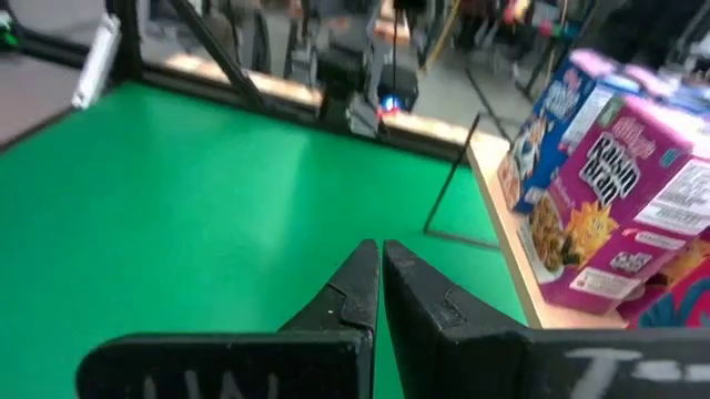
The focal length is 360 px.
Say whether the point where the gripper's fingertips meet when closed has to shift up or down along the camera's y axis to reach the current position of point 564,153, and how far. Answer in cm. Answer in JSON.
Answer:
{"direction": "up", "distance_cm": 5.2}

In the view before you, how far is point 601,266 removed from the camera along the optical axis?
0.678ft

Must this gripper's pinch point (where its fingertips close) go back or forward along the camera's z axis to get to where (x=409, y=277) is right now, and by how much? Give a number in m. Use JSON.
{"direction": "back", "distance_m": 0.030}

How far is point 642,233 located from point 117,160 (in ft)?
1.764

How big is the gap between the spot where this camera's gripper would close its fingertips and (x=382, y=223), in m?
0.385

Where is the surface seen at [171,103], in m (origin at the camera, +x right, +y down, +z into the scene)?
(-0.306, -0.159, 0.605)

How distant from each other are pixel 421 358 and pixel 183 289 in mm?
329

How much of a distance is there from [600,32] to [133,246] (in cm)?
520.4

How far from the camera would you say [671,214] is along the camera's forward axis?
181 mm

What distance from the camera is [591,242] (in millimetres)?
205

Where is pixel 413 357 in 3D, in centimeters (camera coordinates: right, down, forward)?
(1.2, 3.3, 7.3)

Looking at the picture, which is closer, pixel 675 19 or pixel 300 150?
pixel 300 150

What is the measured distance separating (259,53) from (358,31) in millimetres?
1274

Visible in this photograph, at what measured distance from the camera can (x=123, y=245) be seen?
0.364 metres

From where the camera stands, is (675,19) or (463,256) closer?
(463,256)

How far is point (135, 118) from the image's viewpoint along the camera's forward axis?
1.795 feet

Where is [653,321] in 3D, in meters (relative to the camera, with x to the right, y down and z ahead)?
(0.142, 0.059, 0.168)

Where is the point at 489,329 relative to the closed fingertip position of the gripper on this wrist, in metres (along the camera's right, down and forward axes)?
(0.011, 0.002, -0.053)

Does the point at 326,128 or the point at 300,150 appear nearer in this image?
the point at 300,150

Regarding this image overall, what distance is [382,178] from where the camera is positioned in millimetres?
579

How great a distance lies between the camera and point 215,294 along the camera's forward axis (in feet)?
1.136

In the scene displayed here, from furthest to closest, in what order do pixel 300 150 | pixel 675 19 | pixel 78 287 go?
pixel 675 19 > pixel 300 150 > pixel 78 287

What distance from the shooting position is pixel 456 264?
1.520 ft

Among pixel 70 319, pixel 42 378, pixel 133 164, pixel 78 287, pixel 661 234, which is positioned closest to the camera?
pixel 661 234

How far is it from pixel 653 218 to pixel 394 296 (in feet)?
0.573

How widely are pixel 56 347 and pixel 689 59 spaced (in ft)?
17.234

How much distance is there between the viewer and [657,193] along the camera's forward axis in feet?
0.575
